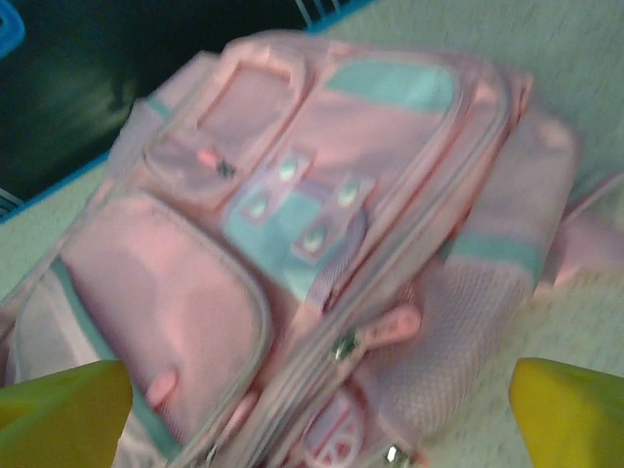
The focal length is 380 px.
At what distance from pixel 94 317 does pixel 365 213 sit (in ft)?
0.657

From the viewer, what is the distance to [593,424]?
6.7 cm

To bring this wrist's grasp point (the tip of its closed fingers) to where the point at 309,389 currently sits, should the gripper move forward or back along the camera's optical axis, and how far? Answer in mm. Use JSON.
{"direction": "forward", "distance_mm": 86}

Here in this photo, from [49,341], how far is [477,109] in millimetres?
318

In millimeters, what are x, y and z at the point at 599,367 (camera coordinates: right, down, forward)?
(134, 61, 178)

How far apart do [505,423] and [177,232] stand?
0.738 feet

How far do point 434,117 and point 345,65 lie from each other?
0.318 ft

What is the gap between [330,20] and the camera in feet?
1.440

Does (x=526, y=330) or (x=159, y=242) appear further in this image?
(x=159, y=242)

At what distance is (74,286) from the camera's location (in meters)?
0.284

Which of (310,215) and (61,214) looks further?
(61,214)

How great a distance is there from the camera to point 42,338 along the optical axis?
271 millimetres

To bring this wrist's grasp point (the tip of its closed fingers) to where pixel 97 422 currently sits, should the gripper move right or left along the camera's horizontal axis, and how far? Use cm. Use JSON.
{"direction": "left", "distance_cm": 4.8}

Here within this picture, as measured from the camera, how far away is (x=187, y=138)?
335 mm

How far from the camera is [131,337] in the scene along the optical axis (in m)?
0.241

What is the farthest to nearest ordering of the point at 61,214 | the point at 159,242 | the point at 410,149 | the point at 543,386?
the point at 61,214
the point at 159,242
the point at 410,149
the point at 543,386

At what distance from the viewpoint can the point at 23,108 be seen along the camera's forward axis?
0.470 m

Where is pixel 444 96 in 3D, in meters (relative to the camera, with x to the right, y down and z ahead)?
(0.076, -0.083, 0.221)

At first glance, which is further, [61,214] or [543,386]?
[61,214]

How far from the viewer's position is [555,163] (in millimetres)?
172

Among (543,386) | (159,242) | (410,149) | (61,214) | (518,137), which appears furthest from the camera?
(61,214)

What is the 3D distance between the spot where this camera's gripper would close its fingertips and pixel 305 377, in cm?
9.3

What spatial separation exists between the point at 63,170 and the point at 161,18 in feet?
0.898

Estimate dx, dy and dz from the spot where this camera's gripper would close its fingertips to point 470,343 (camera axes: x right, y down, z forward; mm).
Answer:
(62, 8, 60)

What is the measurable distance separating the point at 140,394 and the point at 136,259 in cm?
10.0

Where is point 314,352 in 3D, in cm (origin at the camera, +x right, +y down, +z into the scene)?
(0.0, 5.6, 18.6)

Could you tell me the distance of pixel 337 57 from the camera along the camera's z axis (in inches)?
11.82
